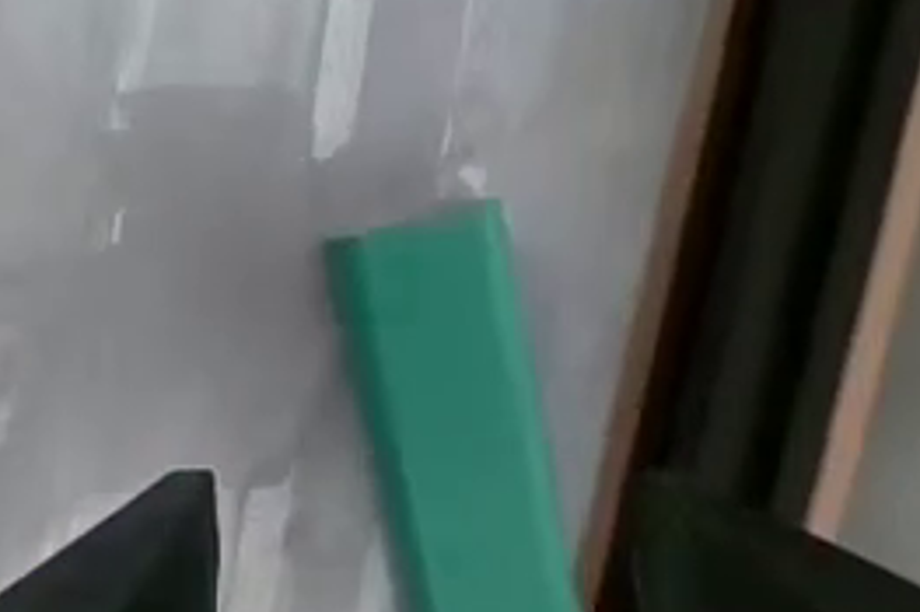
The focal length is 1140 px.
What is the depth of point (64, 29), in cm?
16.8
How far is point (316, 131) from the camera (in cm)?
17.4
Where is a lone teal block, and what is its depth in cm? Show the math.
Position in the image: (463, 470)
Opposite edges: (380, 495), (551, 456)
Apparent span = sqrt((551 - 380)^2 + (495 - 456)^2) = 175 px
Real span ≈ 2.6 cm
Distance = focal length * real span / apparent span = 1140 * 2.6 / 175 = 16.9 cm
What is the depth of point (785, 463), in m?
0.176
